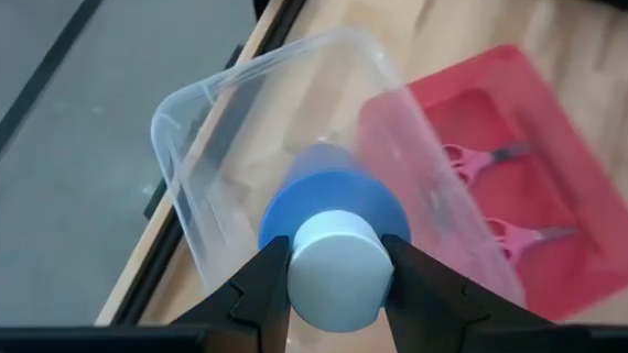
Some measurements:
Check which of point [15, 90] and point [62, 280] is farther from the camera. point [15, 90]
depth from camera for point [80, 218]
(in feet) Leave out the unit. 4.3
Let me know the depth of point [205, 22]. (in feet) Leave out the unit. 5.0
Can you tell how far point [42, 202] is from the camera, in feet? Leave out the unit. 4.3
Could you check which is nearer to the camera, point [186, 212] or point [144, 110]? point [186, 212]
